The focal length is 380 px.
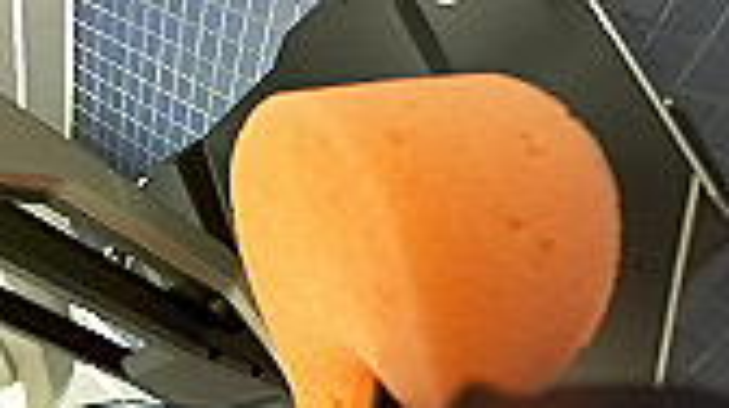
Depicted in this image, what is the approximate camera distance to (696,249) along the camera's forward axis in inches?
8.48

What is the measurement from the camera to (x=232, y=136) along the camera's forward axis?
461 millimetres

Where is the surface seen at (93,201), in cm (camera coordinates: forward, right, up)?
(21.7, -15.0, 0.3)

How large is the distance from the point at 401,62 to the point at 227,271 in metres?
0.198

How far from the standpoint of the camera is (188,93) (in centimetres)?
77.7

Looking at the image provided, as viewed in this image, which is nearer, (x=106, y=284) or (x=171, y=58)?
(x=106, y=284)

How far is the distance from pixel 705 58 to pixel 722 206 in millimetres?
306

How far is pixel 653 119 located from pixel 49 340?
0.421 metres

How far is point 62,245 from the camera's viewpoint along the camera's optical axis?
0.212 m

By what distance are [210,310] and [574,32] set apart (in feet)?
0.973

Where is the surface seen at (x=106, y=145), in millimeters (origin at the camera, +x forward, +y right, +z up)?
(949, -624, 156)

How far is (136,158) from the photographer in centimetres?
91.0

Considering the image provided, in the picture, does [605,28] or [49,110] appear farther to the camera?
[49,110]

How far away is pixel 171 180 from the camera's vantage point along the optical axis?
18.30 inches

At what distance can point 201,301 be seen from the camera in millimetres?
260

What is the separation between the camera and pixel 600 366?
24.4 cm

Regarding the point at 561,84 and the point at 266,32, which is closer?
the point at 561,84
